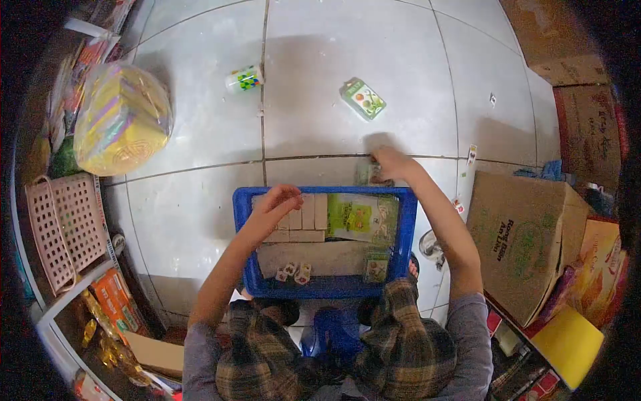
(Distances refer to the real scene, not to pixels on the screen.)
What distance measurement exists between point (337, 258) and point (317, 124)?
12.45 inches

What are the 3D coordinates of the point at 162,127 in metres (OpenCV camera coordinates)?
(-0.417, -0.197, 0.378)

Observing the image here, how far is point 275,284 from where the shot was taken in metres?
0.468

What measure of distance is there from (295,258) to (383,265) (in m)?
0.210

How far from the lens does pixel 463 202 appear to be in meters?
0.484

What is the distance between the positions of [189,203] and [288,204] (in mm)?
334

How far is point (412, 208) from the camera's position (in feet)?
1.299

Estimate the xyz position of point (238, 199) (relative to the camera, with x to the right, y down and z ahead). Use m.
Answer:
(-0.169, -0.008, 0.382)

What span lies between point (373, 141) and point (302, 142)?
156 mm

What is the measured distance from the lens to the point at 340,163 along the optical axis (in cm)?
46.1

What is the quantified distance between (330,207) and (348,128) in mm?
180

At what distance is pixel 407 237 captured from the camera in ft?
1.351

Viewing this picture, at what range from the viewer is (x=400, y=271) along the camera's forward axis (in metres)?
0.428

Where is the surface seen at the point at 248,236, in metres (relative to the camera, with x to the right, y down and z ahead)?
(-0.113, 0.049, 0.289)

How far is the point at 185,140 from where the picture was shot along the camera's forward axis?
16.42 inches

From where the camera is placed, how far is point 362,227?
17.43 inches

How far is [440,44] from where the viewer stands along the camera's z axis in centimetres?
38.4
